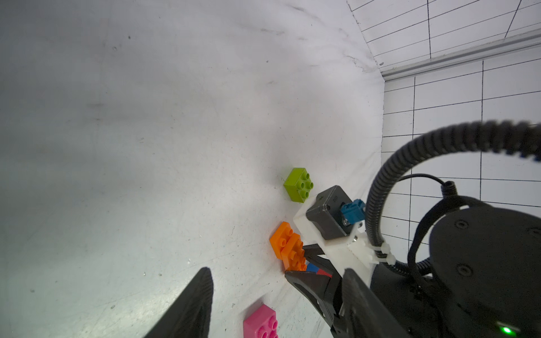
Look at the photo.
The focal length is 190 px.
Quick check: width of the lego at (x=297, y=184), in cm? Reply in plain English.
Side to side, the width of the lego at (x=297, y=184) is about 3.7 centimeters.
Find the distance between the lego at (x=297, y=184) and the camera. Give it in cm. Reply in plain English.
The lego at (x=297, y=184) lies at roughly 24.3 centimeters from the camera.
